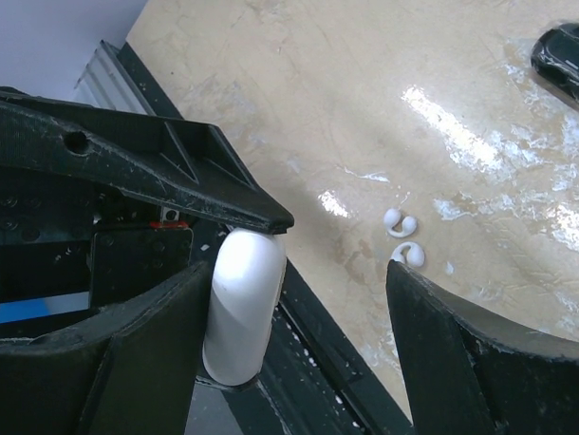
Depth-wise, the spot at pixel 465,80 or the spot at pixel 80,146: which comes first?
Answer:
The spot at pixel 80,146
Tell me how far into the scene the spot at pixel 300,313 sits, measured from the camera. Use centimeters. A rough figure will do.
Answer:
About 36 centimetres
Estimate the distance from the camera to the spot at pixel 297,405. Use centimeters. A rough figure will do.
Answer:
About 34 centimetres
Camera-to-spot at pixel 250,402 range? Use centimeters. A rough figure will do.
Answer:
About 37 centimetres
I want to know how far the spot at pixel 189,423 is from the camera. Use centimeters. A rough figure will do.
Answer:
About 41 centimetres
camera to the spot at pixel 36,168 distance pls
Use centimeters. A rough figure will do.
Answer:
About 13 centimetres
